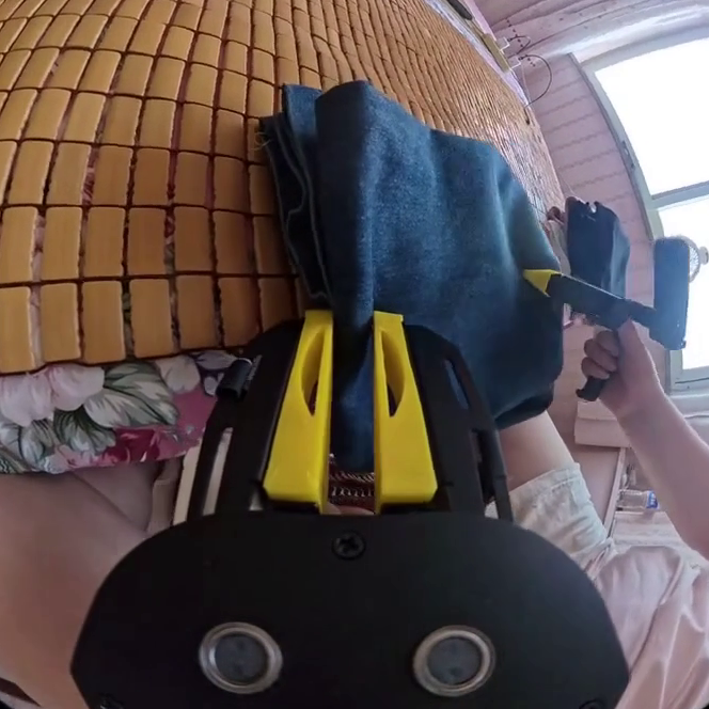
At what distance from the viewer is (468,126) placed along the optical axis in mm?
385

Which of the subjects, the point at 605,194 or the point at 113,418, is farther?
the point at 605,194

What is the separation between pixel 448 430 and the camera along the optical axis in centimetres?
7.7

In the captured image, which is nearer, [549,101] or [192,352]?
[192,352]

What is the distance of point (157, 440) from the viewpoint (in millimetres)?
148

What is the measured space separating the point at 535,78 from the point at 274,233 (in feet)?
6.916

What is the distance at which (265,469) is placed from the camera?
0.223ft

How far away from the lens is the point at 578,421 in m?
1.358

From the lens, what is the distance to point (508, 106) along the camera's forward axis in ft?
2.029

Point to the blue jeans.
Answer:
(422, 235)

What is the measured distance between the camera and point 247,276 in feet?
0.527

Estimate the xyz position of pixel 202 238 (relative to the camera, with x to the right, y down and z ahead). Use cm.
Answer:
(-8.4, -6.1, 14.3)

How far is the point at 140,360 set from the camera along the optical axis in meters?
0.126

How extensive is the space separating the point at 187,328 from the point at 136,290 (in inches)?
1.27

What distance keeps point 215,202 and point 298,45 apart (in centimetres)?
20.2

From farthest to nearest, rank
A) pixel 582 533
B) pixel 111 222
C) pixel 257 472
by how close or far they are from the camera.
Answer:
pixel 582 533 > pixel 111 222 > pixel 257 472

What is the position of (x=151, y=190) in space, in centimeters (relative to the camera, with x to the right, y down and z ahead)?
(-11.1, -8.3, 12.3)

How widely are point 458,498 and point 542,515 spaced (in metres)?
0.301
